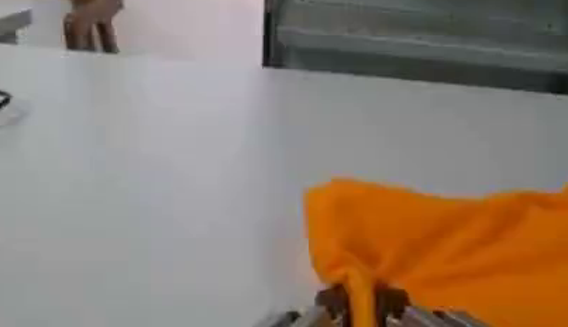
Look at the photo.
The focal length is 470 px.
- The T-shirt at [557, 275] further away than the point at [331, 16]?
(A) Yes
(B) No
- B
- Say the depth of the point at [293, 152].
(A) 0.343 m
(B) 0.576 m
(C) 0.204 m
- A
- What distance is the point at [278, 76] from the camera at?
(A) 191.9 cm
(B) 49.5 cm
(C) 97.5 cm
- B
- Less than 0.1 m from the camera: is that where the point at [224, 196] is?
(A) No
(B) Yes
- A
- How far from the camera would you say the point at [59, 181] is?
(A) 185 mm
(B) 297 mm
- B
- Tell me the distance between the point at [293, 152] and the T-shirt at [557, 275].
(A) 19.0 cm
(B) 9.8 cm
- A
